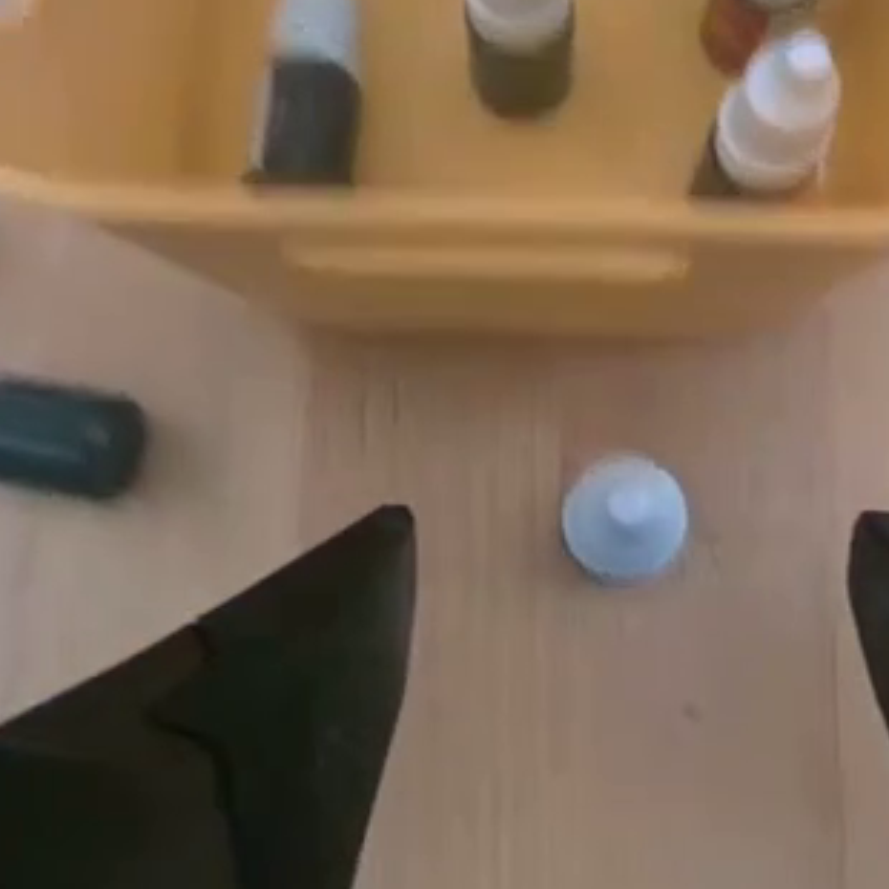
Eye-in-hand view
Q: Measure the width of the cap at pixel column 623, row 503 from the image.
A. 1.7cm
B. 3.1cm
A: A
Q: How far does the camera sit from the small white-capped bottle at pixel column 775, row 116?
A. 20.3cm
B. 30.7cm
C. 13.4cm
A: C
